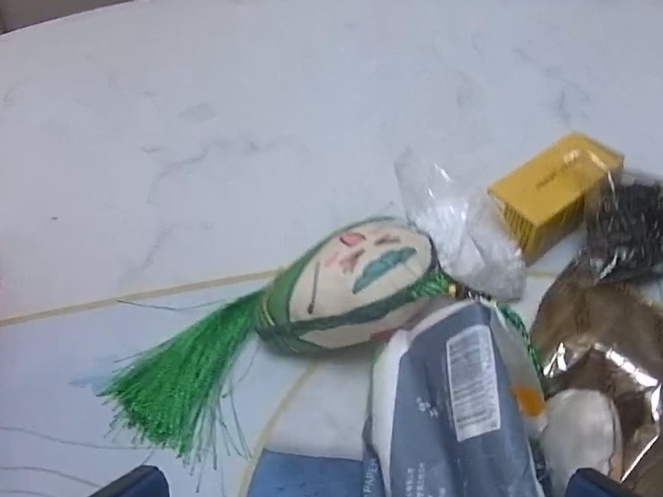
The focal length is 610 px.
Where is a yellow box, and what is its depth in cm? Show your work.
Position in the image: (540, 198)
Endpoints: (537, 154), (581, 219)
Apparent span = sqrt((581 - 537)**2 + (219 - 154)**2) = 78 px
Real span ~ 3.6 cm
Distance = focal length * real span / apparent span = 610 * 3.6 / 78 = 28.2 cm
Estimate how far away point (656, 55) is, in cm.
39.0
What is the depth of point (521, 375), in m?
0.178
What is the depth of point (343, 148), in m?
0.318
